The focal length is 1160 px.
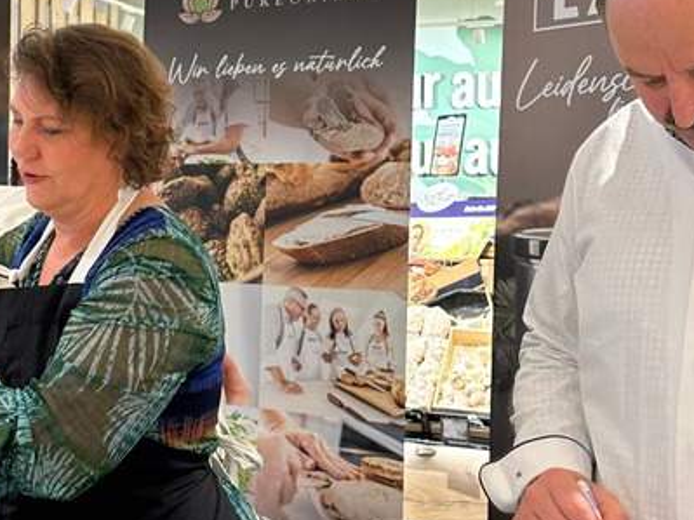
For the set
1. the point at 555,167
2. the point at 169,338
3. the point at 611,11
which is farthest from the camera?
the point at 555,167

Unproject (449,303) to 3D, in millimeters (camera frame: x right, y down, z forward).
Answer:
(664, 287, 7651)

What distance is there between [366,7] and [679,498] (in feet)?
9.14

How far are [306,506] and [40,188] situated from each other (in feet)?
7.41

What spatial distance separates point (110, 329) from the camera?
226cm

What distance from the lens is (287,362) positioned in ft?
14.6

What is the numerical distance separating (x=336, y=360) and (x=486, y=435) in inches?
118

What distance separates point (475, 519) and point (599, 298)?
5.65 meters

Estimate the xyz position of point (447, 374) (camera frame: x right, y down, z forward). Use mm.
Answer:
(629, 722, 7321)

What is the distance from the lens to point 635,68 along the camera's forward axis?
1.88m

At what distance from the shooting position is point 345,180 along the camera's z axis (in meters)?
4.34

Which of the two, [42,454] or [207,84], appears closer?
[42,454]

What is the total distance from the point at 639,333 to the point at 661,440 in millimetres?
181

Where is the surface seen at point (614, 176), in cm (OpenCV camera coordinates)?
(47, -15, 211)

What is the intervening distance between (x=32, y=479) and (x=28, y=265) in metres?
0.68

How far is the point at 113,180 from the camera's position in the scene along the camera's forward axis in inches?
103

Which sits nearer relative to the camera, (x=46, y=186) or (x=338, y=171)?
(x=46, y=186)

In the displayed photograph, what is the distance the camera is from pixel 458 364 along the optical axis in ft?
24.0

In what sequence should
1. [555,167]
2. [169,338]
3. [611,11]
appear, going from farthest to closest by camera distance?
[555,167]
[169,338]
[611,11]

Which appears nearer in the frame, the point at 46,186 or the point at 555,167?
the point at 46,186

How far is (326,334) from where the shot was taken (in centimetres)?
440

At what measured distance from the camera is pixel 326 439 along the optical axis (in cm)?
443

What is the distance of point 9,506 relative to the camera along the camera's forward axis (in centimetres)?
248
